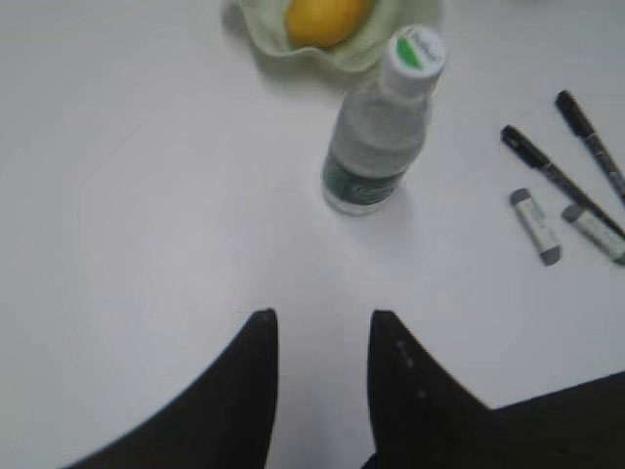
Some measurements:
Query: Is the bottle at x=380, y=137 out past 19 in from the camera? Answer in JSON.
Result: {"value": false}
Query: How far is the point at x=383, y=329 from me, looking through this camera in inches? Round it. Answer in JSON.
Result: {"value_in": 4}
Query: depth of the point at x=586, y=205
Answer in inches. Round it. Answer in JSON.
Result: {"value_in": 16}
Query: Now determine: the point at x=501, y=440 or the point at x=351, y=123, which is farther from the camera? Answer in JSON.
Result: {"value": "point at x=351, y=123"}
Query: Give the depth of the point at x=455, y=120 relative to the camera. Answer in inches. Round it. Answer in JSON.
Result: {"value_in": 17}
Query: Find the distance between the point at x=332, y=123 and the camera. Answer in inches. Round it. Answer in JSON.
Result: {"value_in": 16}
